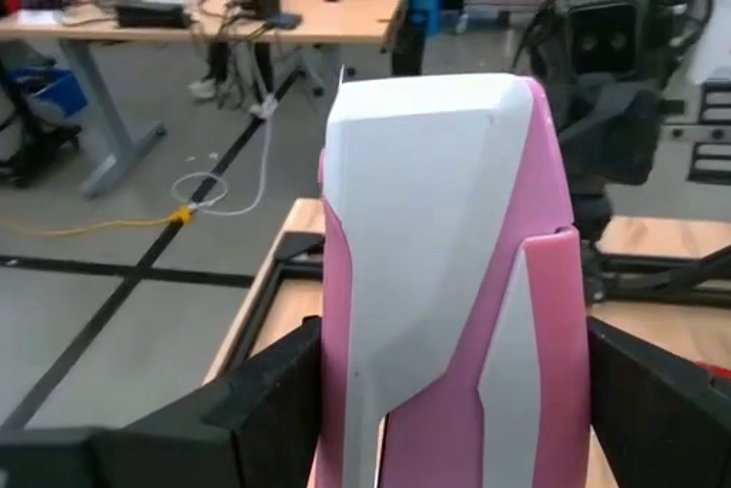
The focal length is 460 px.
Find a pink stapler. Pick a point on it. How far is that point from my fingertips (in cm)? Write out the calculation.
Where the fingertips would meet: at (457, 342), depth ≈ 11.0 cm
Pink stapler: at (456, 337), depth ≈ 8.5 cm
Ahead = object depth - fingertip depth = 8.5 - 11.0 = -2.5 cm
Right of the fingertips ≈ -0.2 cm
Down from the fingertips ≈ -0.5 cm
Total distance = √(ahead² + right² + down²) = √((-2.5)² + (-0.2)² + (-0.5)²) = 2.6 cm
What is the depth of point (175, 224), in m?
2.139
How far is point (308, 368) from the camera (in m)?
0.086
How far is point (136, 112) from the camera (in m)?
3.000
